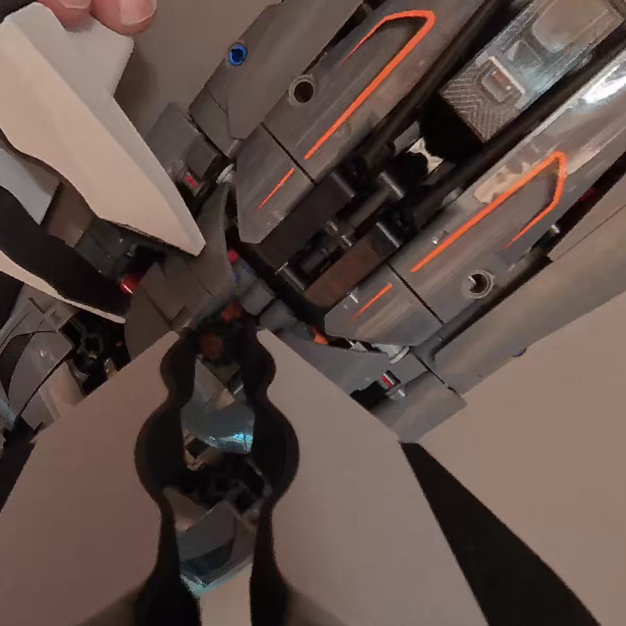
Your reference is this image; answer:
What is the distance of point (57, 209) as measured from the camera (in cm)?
21.1

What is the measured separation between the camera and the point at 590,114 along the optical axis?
133 millimetres

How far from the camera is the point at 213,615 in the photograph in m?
0.252

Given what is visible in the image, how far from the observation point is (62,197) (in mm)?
208

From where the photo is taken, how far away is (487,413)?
0.720 feet

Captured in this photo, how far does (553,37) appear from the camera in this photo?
131mm
